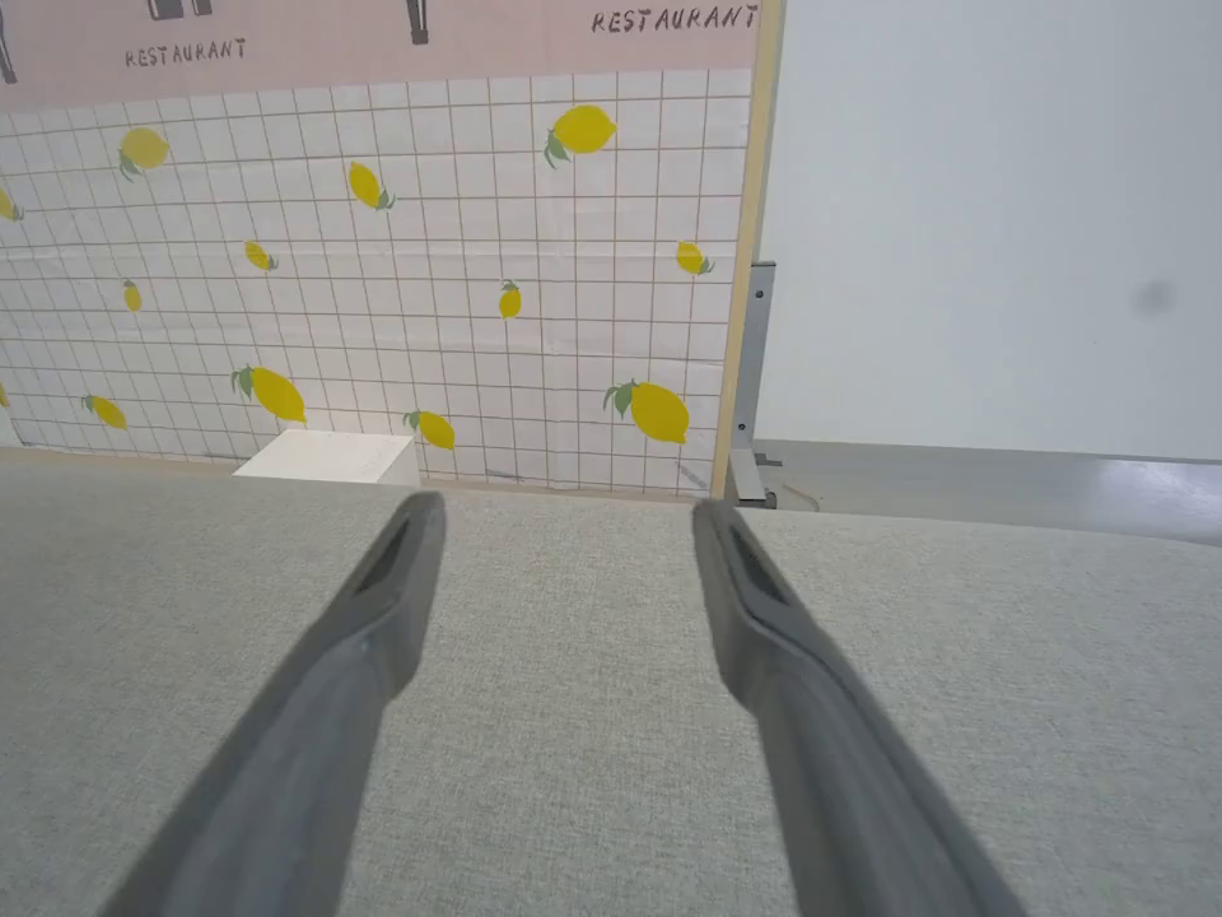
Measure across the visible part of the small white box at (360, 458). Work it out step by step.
Actual span ≈ 24.3 cm
Edge pixels: (260, 452), (416, 462)
Span in pixels = √((416 - 260)² + (462 - 452)²) = 156 px
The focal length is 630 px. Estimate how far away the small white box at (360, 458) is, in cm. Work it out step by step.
Distance from the camera = focal length · actual span / span in pixels = 630 · 24.3 / 156 = 98.1 cm
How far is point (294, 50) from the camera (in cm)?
74.5
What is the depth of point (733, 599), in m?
0.086
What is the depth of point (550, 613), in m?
0.301
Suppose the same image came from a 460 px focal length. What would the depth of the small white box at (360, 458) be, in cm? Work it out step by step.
Distance from the camera = focal length · actual span / span in pixels = 460 · 24.3 / 156 = 71.7 cm
